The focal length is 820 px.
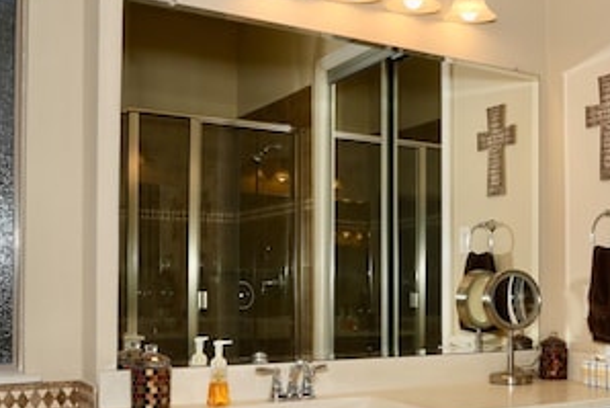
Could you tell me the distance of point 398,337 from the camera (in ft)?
9.73

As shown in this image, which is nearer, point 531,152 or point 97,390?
point 97,390

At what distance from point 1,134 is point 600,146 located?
2051mm

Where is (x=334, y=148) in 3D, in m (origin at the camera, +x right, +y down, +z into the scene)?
(0.11, -0.19, 2.97)

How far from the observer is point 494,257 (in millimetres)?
3164

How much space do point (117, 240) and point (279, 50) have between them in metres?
0.85

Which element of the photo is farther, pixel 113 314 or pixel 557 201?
pixel 557 201

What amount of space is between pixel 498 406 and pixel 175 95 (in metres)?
1.40

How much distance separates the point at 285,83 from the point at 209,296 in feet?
2.54

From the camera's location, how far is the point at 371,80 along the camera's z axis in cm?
304

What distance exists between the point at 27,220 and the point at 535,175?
188 cm

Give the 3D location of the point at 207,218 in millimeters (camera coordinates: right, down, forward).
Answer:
(-306, 50, 2730)

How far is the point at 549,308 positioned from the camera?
322 cm

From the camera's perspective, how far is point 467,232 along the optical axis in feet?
10.3

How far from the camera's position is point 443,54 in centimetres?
315

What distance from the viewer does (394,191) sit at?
10.1ft

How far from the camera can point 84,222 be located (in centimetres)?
271

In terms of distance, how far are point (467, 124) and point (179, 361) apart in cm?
144

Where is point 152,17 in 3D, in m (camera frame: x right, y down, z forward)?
(-0.46, -0.57, 2.69)

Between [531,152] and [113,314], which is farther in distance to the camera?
[531,152]

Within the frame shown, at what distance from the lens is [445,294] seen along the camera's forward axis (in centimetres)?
310
